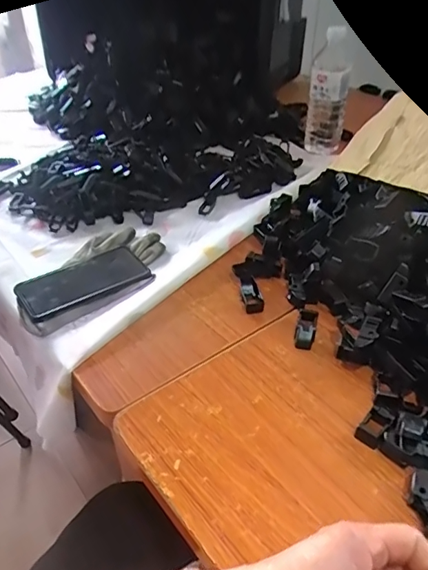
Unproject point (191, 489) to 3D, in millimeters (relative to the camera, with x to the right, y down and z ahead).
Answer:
(-19, 177, 403)

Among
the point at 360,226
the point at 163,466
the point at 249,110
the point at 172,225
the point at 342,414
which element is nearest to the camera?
the point at 163,466

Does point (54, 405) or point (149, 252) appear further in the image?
point (149, 252)

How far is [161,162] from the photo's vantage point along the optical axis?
0.808 metres

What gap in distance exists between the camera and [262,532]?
14.80 inches

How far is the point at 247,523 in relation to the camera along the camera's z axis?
0.380 meters

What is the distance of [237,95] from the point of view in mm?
979

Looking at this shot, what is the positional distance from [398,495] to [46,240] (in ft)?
1.844

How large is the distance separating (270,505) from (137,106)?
0.833 meters

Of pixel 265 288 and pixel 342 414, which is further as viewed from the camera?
pixel 265 288

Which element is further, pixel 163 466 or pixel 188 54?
pixel 188 54

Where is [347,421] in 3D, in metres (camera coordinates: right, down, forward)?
(0.129, 0.132, 0.456)

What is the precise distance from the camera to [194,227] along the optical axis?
0.727m

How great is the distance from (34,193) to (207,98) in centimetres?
42.3

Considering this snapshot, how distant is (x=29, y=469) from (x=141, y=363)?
27.64 inches

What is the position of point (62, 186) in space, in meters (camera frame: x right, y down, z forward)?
(-0.238, -0.154, 0.746)

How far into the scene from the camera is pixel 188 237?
704 millimetres

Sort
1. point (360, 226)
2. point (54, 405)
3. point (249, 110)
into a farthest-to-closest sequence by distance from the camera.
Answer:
point (249, 110) → point (360, 226) → point (54, 405)

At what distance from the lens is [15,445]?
1.067 metres

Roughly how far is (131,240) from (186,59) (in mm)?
513

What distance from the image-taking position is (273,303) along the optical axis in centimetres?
59.2

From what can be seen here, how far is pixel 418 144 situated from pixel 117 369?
0.448m

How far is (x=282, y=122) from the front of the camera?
39.86 inches
